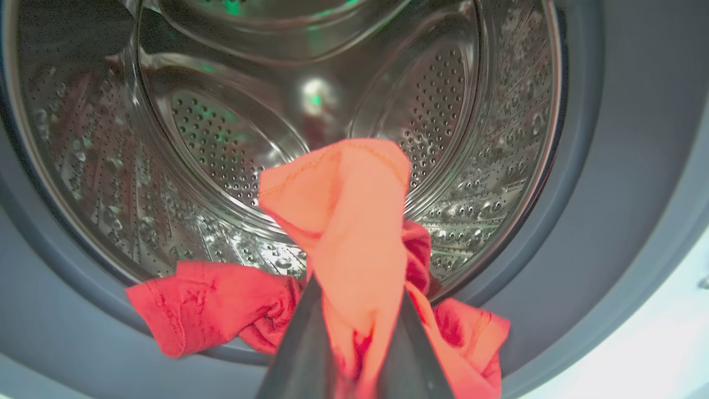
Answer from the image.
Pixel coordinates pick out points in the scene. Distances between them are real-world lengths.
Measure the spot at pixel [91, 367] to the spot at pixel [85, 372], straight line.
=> 4 millimetres.
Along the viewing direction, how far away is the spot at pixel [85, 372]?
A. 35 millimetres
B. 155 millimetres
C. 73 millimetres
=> B
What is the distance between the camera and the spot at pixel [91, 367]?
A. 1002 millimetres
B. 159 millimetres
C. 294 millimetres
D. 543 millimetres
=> B
